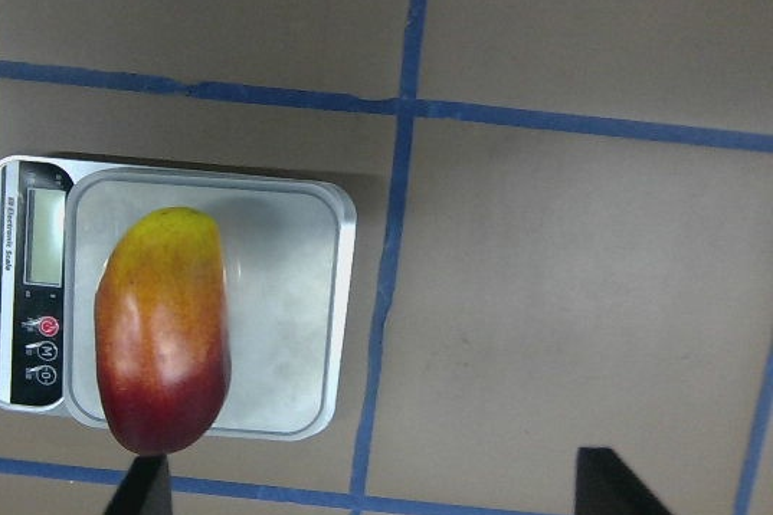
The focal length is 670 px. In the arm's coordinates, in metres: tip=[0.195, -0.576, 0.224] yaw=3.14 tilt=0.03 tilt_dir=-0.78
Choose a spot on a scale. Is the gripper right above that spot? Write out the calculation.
Scale: at (58, 213)
Where the gripper would land: (351, 299)
Error right in the image ≈ -0.160 m
Error up in the image ≈ 0.050 m
Image right, in the arm's axes = (cos(yaw), sin(yaw)) = (cos(3.14), sin(3.14)) = (-1.000, 0.002)
Image up, in the arm's axes = (-sin(yaw), cos(yaw)) = (-0.002, -1.000)
Move = error right × image right + error up × image up = -0.160 × (-1.000, 0.002) + 0.050 × (-0.002, -1.000) = (0.160, -0.050) m
Goal = tip + move = (0.195, -0.576) + (0.160, -0.050) = (0.355, -0.626) m
Length of the move = √(0.160² + (-0.050)²) = 0.168 m
Lined up (within 0.02 m)? 0.168 ≥ 0.02, so no
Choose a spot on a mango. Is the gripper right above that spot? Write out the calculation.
Mango: at (160, 297)
Where the gripper would land: (351, 299)
Error right in the image ≈ -0.085 m
Error up in the image ≈ 0.016 m
Image right, in the arm's axes = (cos(yaw), sin(yaw)) = (cos(3.14), sin(3.14)) = (-1.000, 0.002)
Image up, in the arm's axes = (-sin(yaw), cos(yaw)) = (-0.002, -1.000)
Move = error right × image right + error up × image up = -0.085 × (-1.000, 0.002) + 0.016 × (-0.002, -1.000) = (0.085, -0.016) m
Goal = tip + move = (0.195, -0.576) + (0.085, -0.016) = (0.280, -0.592) m
Length of the move = √(0.085² + (-0.016)²) = 0.086 m
Lined up (within 0.02 m)? 0.086 ≥ 0.02, so no
